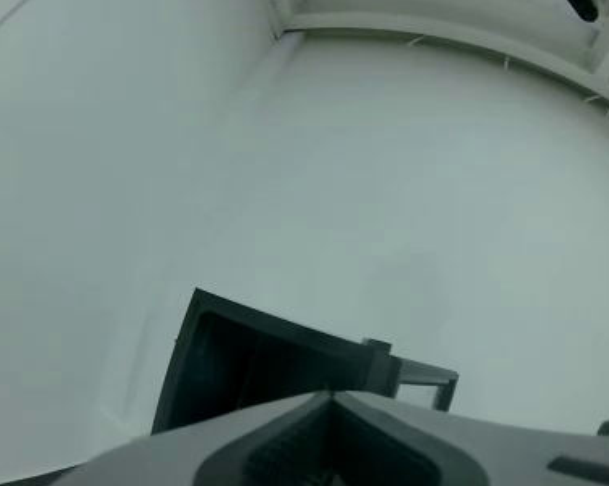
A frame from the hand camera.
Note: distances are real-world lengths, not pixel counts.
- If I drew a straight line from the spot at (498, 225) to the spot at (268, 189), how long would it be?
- roughly 35 inches
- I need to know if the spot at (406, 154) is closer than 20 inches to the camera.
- no
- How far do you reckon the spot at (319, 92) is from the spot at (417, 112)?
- roughly 19 inches
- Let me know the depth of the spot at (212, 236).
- roughly 38 inches
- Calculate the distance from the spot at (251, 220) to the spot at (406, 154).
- roughly 26 inches
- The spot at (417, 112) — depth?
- roughly 39 inches
